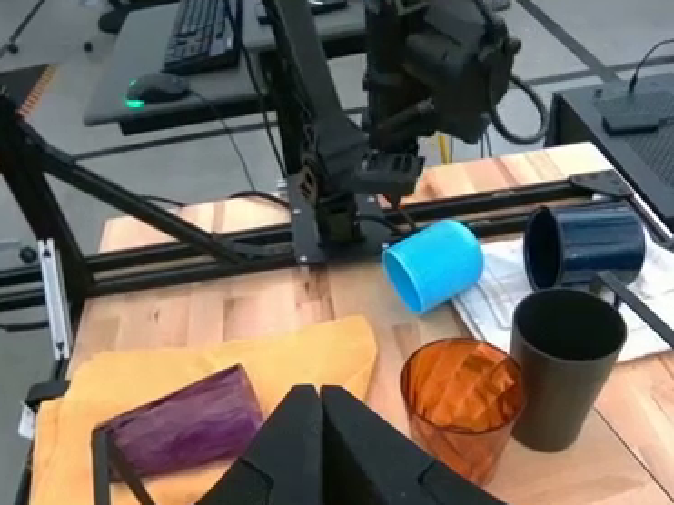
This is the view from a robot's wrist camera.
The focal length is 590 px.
In the camera image, is it false that the orange tumbler isn't on the black cup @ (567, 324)'s right?
Answer: no
If the gripper drifted off the orange tumbler and ended up over the black cup, which way did it drift, right or left?
Answer: right
